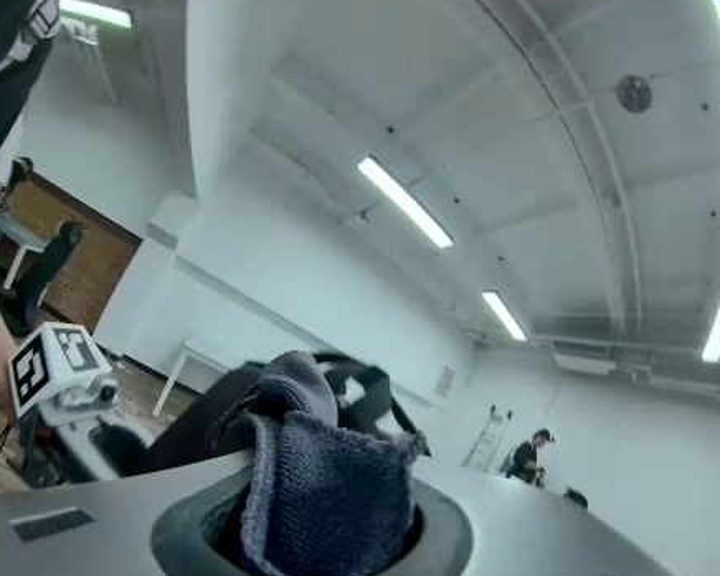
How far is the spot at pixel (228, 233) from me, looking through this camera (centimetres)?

280.9 cm, roughly.

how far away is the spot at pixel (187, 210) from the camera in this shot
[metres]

It's roughly 2.388 m from the lens.

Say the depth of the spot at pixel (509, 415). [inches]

The spot at pixel (509, 415) sits about 148.7 in away.

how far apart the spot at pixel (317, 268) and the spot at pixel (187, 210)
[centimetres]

roughly 180.2 cm

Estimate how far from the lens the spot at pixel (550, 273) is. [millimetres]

Estimated at 2976 mm.

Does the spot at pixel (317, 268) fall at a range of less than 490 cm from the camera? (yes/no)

yes

